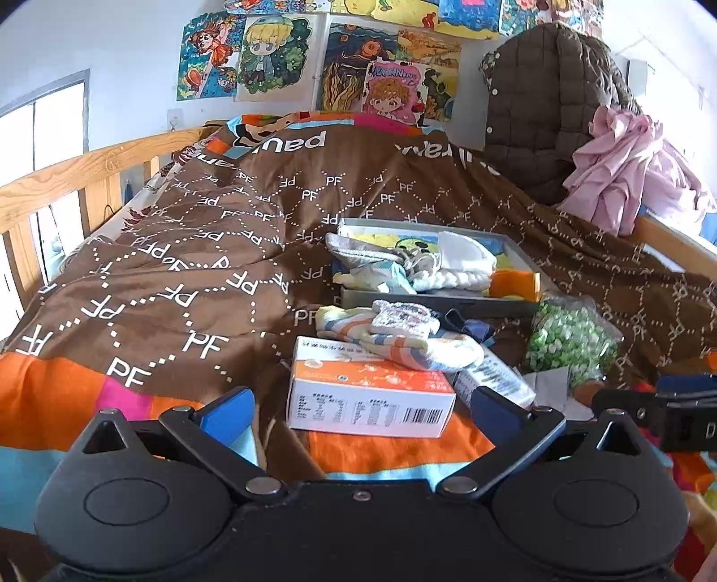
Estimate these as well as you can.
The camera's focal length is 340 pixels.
### Any idea how wide the orange-white carton @ (368,399) is? Use cm. Digits only.
6.9

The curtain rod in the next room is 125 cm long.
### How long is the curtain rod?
125 cm

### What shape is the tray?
The tray is rectangular.

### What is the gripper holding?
Nothing

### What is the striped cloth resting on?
The striped cloth is on top of the orange and white box.

